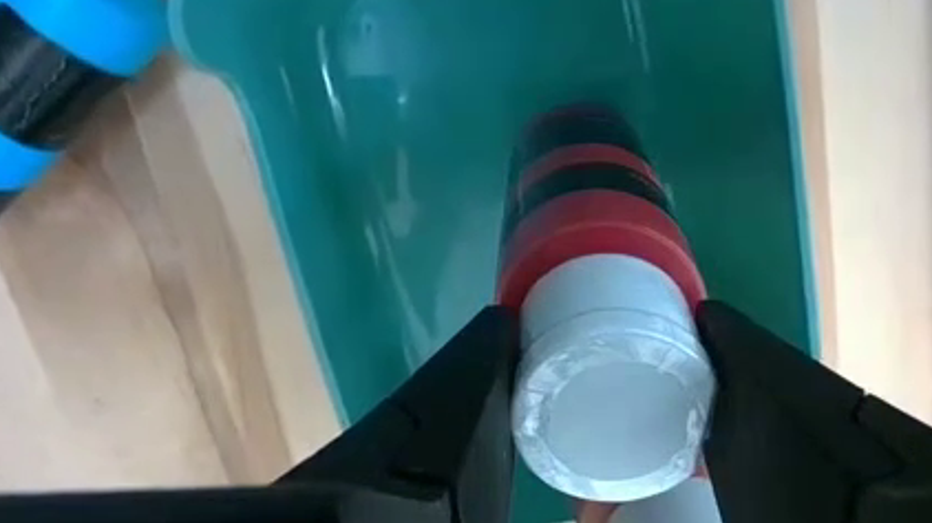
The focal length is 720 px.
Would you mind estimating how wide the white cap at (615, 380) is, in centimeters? Somewhere near 2.5cm.
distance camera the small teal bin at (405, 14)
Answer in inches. I'd estimate 6.9in.
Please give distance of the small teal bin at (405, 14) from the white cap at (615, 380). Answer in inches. The distance is about 4.7in.
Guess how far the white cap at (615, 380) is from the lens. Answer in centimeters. About 9.0cm.
